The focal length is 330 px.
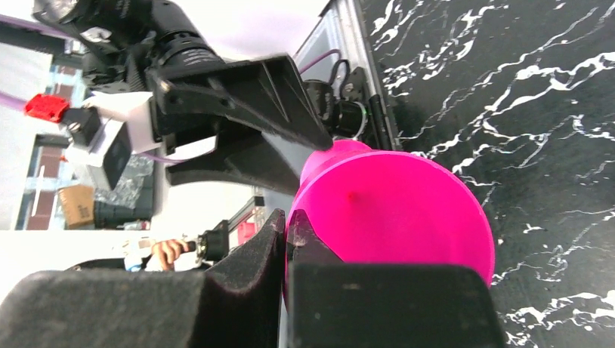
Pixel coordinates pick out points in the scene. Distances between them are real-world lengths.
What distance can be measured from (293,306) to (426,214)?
0.152 meters

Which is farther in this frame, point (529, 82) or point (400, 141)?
point (400, 141)

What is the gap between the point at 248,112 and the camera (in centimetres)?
22.4

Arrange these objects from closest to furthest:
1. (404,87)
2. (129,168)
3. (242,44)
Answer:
(404,87) < (242,44) < (129,168)

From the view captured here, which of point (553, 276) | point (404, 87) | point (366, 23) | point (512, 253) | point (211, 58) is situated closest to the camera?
point (211, 58)

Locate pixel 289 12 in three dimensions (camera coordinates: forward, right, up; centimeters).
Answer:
(70.1, -3.8, 34.6)

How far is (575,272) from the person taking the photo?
289 millimetres

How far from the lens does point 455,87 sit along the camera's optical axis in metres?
0.412

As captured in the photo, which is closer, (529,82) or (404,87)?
(529,82)

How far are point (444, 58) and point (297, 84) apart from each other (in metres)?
0.273

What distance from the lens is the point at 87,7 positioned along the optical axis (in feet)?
0.696

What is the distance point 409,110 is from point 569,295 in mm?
289

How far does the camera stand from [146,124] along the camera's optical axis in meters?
0.240

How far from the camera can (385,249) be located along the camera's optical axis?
7.13 inches

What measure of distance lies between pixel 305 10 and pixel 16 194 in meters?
2.478

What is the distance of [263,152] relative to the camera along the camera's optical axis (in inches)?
12.00

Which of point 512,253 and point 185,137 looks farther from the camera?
point 512,253

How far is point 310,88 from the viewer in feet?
1.600

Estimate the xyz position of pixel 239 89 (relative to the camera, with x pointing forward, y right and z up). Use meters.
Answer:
(0.229, -0.048, 0.059)

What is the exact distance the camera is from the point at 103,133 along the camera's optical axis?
0.217 m

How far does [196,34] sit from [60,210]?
255.9cm

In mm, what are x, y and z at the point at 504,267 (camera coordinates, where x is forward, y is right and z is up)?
(343, 208, -99)

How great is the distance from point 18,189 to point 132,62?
8.629ft
